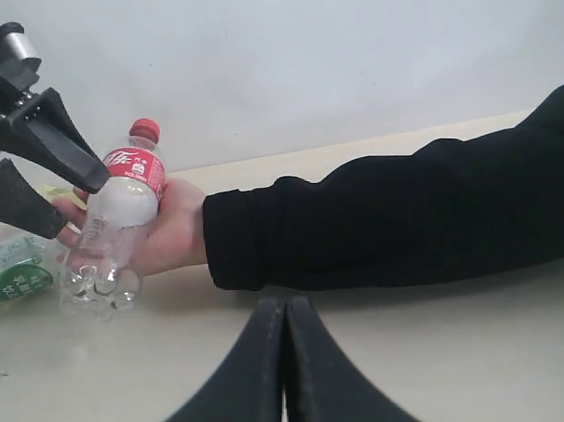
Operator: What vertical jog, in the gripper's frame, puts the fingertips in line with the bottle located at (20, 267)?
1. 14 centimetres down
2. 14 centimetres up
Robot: 1. 14 centimetres down
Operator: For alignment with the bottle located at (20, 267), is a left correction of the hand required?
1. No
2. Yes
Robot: 2. Yes
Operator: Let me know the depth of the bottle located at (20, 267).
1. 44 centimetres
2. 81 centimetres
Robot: 1. 44 centimetres
